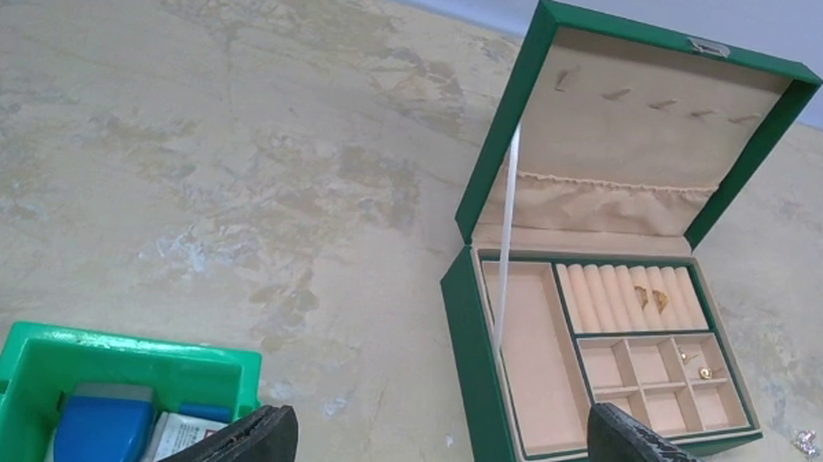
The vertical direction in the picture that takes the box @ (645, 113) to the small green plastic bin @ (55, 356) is down.
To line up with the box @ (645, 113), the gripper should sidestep right.
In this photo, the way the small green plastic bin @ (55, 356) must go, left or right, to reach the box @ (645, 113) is right.
